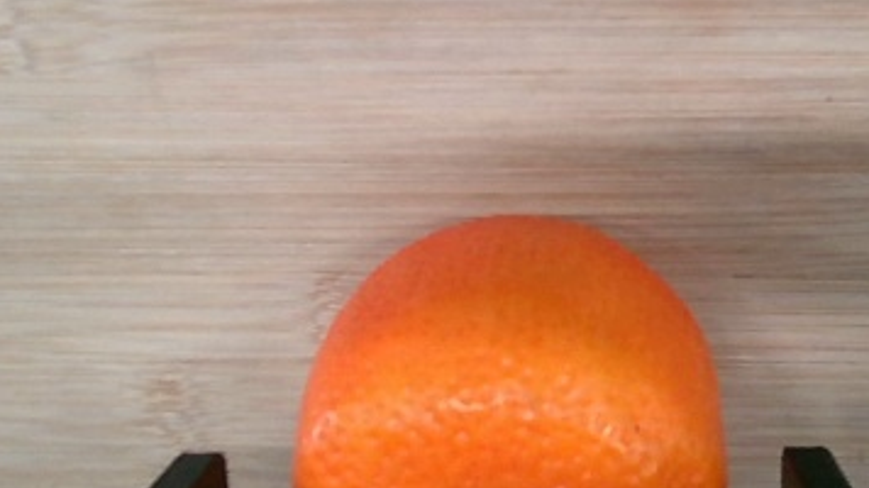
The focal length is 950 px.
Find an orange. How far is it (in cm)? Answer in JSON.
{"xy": [508, 437], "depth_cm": 12.5}
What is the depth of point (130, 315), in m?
0.18
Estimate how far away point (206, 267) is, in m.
0.18
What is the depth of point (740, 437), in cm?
18.1
